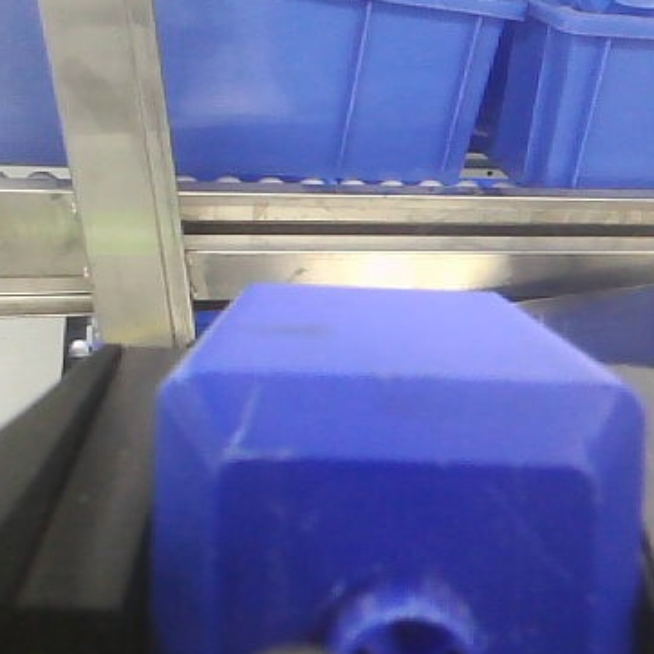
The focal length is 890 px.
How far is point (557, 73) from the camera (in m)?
0.722
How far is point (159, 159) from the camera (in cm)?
56.8
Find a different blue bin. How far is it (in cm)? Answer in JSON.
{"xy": [400, 474], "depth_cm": 7.1}
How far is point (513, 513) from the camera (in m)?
0.071
